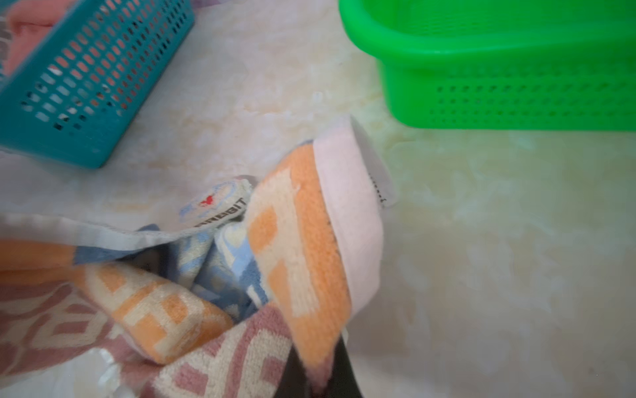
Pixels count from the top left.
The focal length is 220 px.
The sideways and vertical offset from the gripper's axis to the blue basket near (86, 103) is 25.3 cm to the left and 6.5 cm up.
Only counting the approach direction, the blue basket near (86, 103) is forward of the fingertip plane by 20.8 cm.
